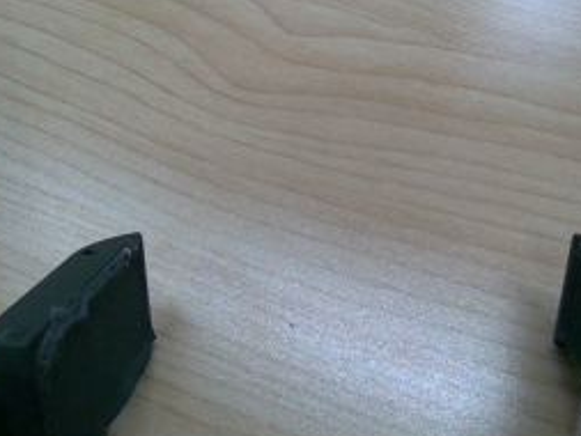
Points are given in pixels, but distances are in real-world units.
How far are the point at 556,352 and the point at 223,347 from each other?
68 millimetres

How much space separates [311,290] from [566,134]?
7.8cm

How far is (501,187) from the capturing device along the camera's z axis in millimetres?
118

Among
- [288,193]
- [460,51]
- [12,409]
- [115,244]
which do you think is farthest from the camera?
[460,51]

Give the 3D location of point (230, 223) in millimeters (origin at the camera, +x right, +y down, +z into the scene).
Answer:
(-14, 1, 116)

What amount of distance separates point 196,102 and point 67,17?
0.054 meters

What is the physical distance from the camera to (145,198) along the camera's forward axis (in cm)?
12.0

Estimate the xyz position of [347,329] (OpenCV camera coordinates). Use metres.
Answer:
(0.012, 0.023, 0.103)

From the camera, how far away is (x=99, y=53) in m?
0.144

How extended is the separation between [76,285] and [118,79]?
0.277ft

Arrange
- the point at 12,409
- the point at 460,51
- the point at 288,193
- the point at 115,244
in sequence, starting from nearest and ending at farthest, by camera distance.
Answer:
the point at 12,409 < the point at 115,244 < the point at 288,193 < the point at 460,51

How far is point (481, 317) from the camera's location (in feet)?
0.337

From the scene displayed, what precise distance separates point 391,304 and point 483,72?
73 millimetres

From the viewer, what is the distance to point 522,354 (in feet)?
0.323

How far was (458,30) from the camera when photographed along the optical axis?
14.4 centimetres

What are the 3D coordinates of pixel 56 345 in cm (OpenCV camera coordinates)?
(-2.9, 1.6, 6.1)

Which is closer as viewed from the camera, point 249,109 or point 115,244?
point 115,244

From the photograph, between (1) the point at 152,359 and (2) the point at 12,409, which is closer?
(2) the point at 12,409

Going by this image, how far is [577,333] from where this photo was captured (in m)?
0.082

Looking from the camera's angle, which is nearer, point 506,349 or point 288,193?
point 506,349

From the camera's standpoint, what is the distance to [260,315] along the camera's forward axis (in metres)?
0.105

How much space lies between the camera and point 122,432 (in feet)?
0.310
